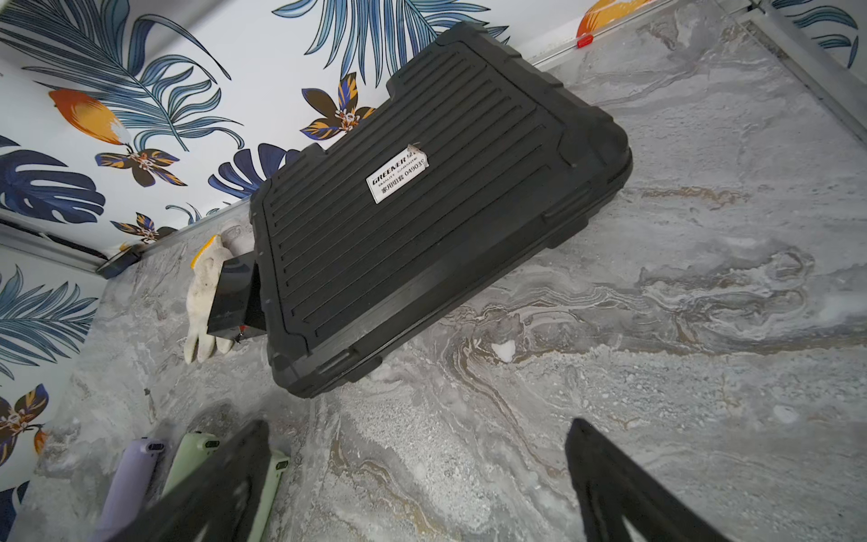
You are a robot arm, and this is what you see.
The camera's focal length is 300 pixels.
Distance from the claw tips to the black case located at (365,268) is estimated at 20.3 cm.
